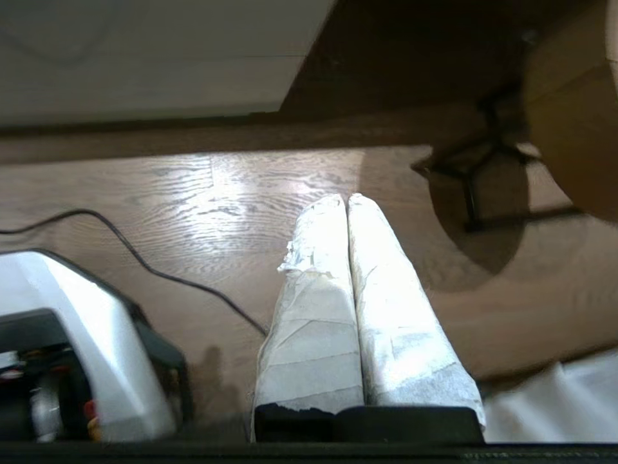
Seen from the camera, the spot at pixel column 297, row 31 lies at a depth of 23.4 inches.
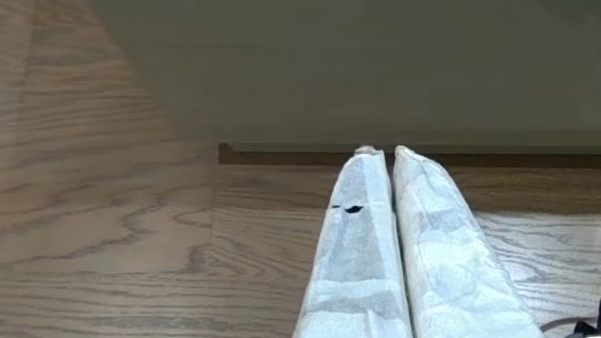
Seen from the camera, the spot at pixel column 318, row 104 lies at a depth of 31.1 inches.
